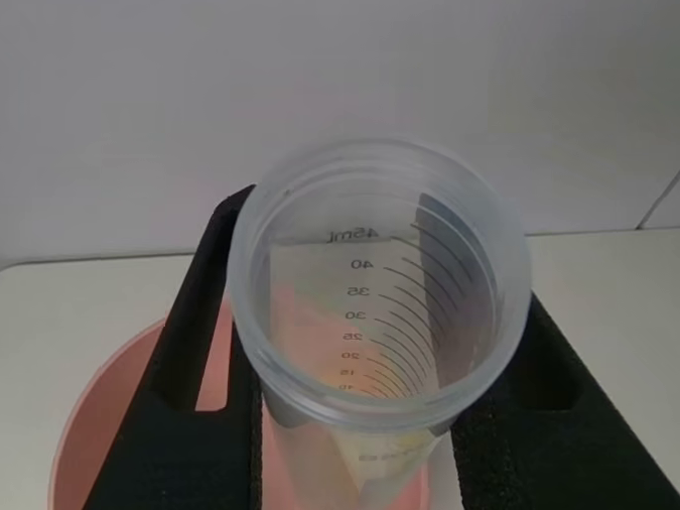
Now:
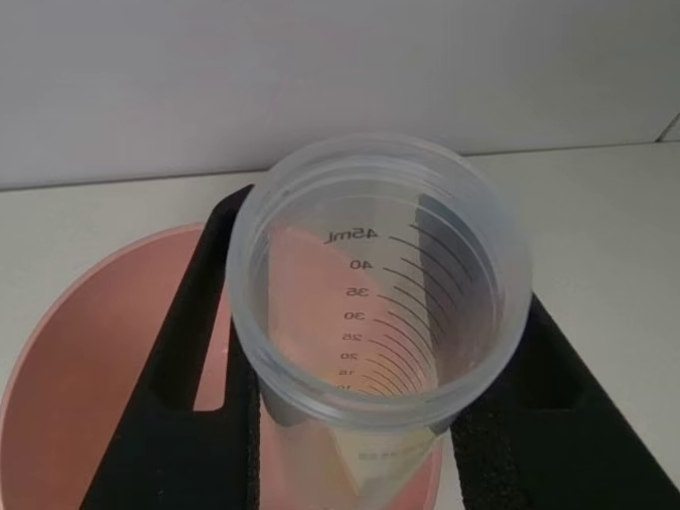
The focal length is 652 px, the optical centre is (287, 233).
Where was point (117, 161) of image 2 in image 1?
[156, 239]
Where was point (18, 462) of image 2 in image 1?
[68, 504]
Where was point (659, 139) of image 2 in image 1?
[639, 226]
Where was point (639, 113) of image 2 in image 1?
[621, 203]
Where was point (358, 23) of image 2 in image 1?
[366, 132]
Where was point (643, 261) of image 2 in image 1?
[628, 337]
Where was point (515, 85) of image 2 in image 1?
[506, 180]
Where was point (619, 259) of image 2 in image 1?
[605, 335]
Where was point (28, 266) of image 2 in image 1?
[75, 330]
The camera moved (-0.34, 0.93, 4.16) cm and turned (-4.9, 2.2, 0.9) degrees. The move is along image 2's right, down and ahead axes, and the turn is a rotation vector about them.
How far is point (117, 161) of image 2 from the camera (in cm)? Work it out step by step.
Same point in image 1: (156, 239)
Lens distortion: small
Without the rotation = (156, 239) rotated by (4.9, -2.2, -0.9) degrees = (129, 185)
Parallax in y = 185 − 161 = 24 px
Pixels from centre = 185 − 233 = -48 px
Depth = (focal length × move down − pixels from centre × move ahead) ÷ parallax = (652 × 0.93 − (-48) × 4.16) ÷ 24 = (606.36 − (-199.68)) ÷ 24 = 806.04 ÷ 24 = 33.6 cm
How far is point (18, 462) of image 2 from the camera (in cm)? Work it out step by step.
Same point in image 1: (68, 504)
Lens distortion: small
Without the rotation = (68, 504) rotated by (4.9, -2.2, -0.9) degrees = (51, 447)
Parallax in x = 51 − 18 = 33 px
Pixels from centre = 51 − 287 = -236 px
Depth = (focal length × move right − pixels from centre × move ahead) ÷ parallax = (652 × (-0.34) − (-236) × 4.16) ÷ 33 = (-221.68 − (-981.76)) ÷ 33 = 760.08 ÷ 33 = 23.0 cm
